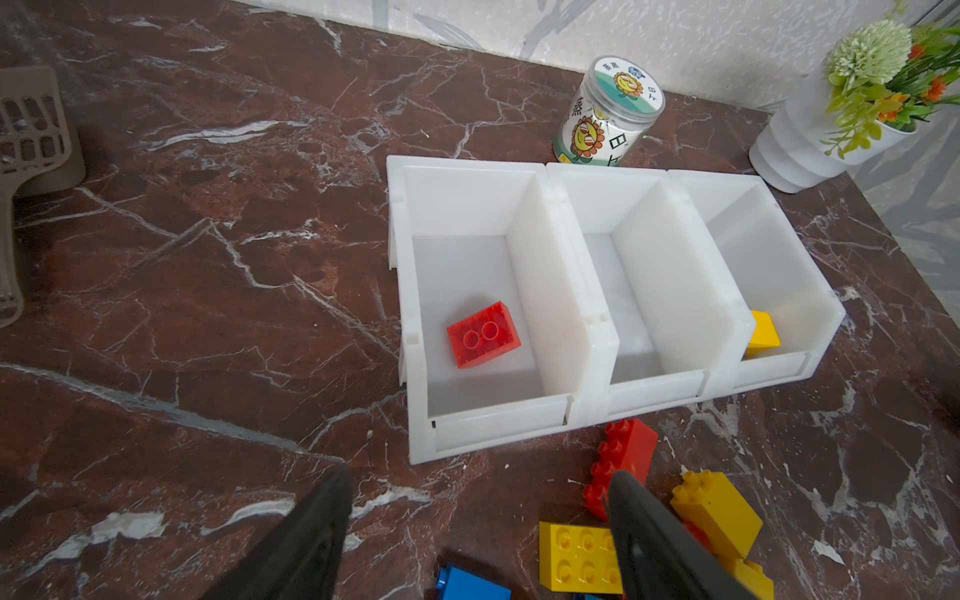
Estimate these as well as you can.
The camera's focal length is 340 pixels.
(1) Leave the rightmost of the two items and take the other. Which one gets taken, the yellow cube located at <765, 340> or the round jar?
Solution: the round jar
(2) To nest the yellow cube located at <765, 340> onto the round jar, which horizontal direction must the yellow cube located at <765, 340> move as the camera sees it: right or left?
Solution: left
(3) After rotating the image 180 degrees, would the adjacent yellow brick located at <748, 571> be shown higher than the yellow cube located at <765, 340>?
Solution: yes
